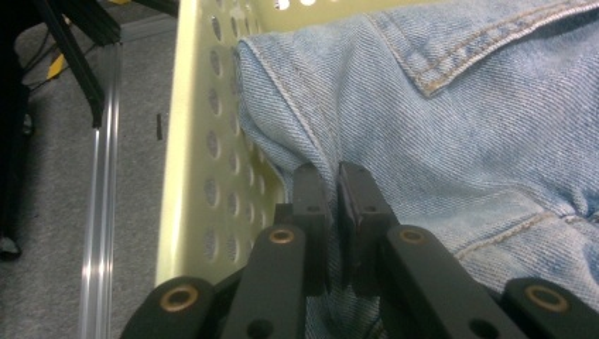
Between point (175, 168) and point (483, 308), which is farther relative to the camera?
point (175, 168)

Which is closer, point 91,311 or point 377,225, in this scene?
point 377,225

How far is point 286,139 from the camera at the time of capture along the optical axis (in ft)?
0.317

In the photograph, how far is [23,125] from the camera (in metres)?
1.037

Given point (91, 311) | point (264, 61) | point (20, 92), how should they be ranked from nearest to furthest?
point (264, 61), point (91, 311), point (20, 92)

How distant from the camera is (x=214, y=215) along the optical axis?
0.089 meters

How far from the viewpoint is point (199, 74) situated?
3.59 inches

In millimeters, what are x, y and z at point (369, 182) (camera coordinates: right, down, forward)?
(20, 4, 89)

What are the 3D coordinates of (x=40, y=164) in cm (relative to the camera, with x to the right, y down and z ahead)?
(-86.1, -1.7, 100.7)

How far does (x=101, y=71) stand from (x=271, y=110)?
125.5 centimetres

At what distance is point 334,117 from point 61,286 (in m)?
1.110

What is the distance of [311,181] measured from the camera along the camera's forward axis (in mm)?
89

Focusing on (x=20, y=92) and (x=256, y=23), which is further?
(x=20, y=92)

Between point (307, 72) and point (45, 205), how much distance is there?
3.904ft

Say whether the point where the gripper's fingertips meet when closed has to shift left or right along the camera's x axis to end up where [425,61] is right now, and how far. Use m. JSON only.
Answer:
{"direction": "right", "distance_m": 0.030}

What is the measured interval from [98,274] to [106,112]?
52.6 centimetres

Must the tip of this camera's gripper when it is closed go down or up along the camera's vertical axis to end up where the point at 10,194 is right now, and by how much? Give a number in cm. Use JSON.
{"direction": "down", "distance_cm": 7.2}

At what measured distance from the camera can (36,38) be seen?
1.167 meters

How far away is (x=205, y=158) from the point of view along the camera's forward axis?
8.8 cm

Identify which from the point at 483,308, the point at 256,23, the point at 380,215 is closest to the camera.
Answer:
the point at 483,308

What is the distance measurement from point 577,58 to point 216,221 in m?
0.112

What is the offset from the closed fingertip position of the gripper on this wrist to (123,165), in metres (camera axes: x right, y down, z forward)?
(-0.568, -0.019, 0.853)

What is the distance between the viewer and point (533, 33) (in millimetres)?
89

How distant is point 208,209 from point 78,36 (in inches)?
54.64

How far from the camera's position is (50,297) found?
2.871 feet

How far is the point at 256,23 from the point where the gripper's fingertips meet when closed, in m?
0.107

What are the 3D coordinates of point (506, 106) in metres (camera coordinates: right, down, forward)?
(0.060, -0.018, 0.088)
